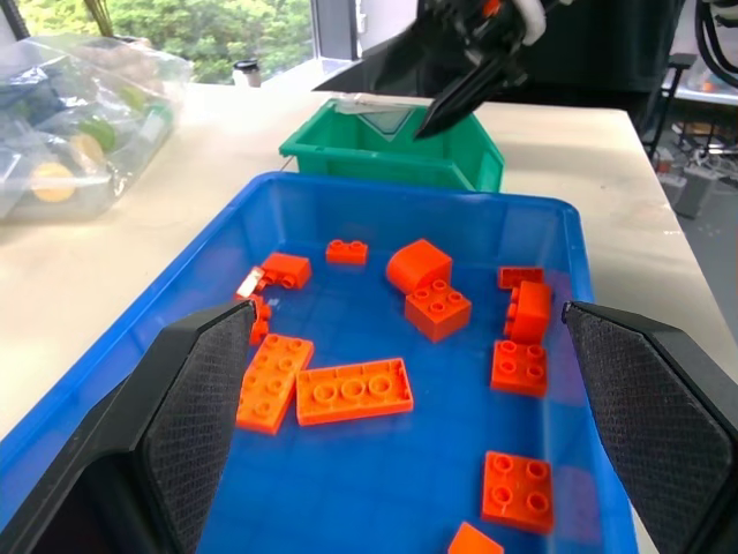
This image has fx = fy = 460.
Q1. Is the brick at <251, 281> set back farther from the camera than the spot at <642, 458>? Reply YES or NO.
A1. YES

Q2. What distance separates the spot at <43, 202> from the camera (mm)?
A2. ~394mm

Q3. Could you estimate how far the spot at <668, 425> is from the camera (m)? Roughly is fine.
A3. ~0.07m

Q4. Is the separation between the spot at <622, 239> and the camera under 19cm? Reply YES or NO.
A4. NO

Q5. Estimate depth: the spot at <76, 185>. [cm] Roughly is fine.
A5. ~38cm

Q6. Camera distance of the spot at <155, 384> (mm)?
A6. ~64mm

